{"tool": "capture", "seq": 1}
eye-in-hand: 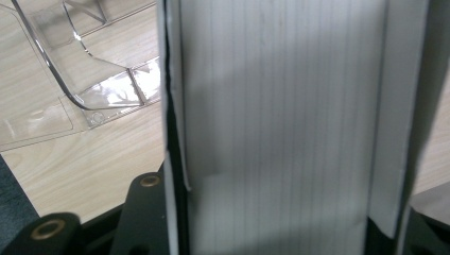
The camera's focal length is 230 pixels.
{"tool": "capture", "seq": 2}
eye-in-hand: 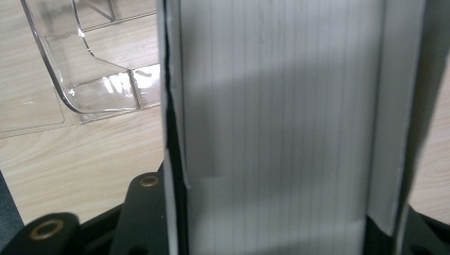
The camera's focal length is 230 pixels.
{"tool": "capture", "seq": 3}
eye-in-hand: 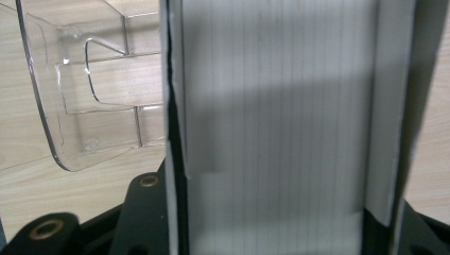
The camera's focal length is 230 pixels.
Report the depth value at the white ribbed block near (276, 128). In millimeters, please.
about 58 mm
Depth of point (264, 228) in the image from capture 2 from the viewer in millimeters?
about 61 mm
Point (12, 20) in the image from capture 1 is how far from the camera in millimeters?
about 255 mm
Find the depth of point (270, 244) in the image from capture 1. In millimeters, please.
about 62 mm
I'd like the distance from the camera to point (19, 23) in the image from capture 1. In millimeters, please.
about 256 mm
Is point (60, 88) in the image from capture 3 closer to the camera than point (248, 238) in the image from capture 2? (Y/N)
N
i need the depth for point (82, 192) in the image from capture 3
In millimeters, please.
about 269 mm
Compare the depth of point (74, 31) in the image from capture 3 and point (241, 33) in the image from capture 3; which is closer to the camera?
point (241, 33) in the image from capture 3
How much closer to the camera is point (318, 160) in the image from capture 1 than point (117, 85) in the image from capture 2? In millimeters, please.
207 mm
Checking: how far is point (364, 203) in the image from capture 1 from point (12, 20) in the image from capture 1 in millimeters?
about 363 mm
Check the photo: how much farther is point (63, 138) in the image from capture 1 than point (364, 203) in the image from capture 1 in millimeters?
about 217 mm
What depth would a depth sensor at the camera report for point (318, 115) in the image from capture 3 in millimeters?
about 57 mm
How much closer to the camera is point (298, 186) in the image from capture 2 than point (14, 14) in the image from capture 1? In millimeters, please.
194 mm
